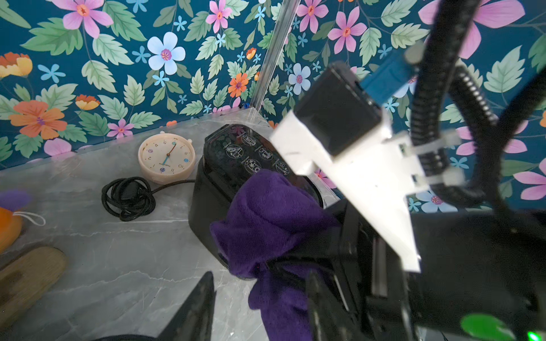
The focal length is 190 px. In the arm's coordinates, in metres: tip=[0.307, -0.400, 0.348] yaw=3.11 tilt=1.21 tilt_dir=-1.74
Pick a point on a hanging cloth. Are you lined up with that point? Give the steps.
Hanging cloth: at (265, 212)
Where the gripper would land, going straight down: (199, 328)
Gap right in the image ≈ 0.007 m
Gap up in the image ≈ 0.044 m
Image right, in the arm's axes = (cos(yaw), sin(yaw)) = (cos(3.11), sin(3.11)) = (-1.000, 0.032)
Image up, in the arm's axes = (-sin(yaw), cos(yaw)) = (-0.032, -1.000)
Move = gap right × image right + gap up × image up = 0.007 × (-1.000, 0.032) + 0.044 × (-0.032, -1.000) = (-0.008, -0.044) m
Goal = tip + move = (0.307, -0.400) + (-0.008, -0.044) = (0.299, -0.444) m
Length of the move = √((-0.008)² + (-0.044)²) = 0.045 m
Lined up (within 0.02 m)? 0.045 ≥ 0.02, so no
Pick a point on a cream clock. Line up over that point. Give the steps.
Cream clock: at (167, 158)
Where the gripper would land, going straight down: (199, 328)
Gap right in the image ≈ -0.145 m
Gap up in the image ≈ 0.302 m
Image right, in the arm's axes = (cos(yaw), sin(yaw)) = (cos(3.11), sin(3.11)) = (-1.000, 0.032)
Image up, in the arm's axes = (-sin(yaw), cos(yaw)) = (-0.032, -1.000)
Move = gap right × image right + gap up × image up = -0.145 × (-1.000, 0.032) + 0.302 × (-0.032, -1.000) = (0.135, -0.307) m
Goal = tip + move = (0.307, -0.400) + (0.135, -0.307) = (0.442, -0.707) m
Length of the move = √(0.135² + (-0.307)²) = 0.335 m
Lined up already (within 0.02 m)? 0.335 ≥ 0.02, so no
